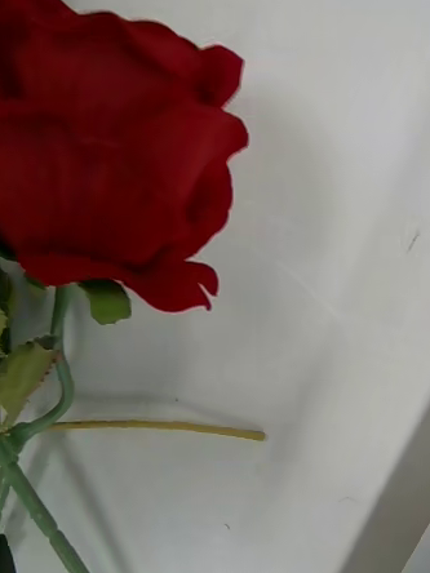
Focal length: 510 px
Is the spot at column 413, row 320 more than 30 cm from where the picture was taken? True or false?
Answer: false
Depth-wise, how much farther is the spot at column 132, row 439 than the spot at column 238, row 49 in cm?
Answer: Roughly 3.5 cm.
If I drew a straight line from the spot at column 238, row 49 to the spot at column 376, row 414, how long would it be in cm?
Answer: They're about 13.0 cm apart.
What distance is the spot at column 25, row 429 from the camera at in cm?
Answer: Maybe 19.2 cm.
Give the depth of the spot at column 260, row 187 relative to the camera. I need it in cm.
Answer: That's 16.4 cm.
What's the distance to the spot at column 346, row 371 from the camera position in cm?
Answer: The camera is 17.5 cm from the spot at column 346, row 371.
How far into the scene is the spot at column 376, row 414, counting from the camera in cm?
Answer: Maybe 17.7 cm.
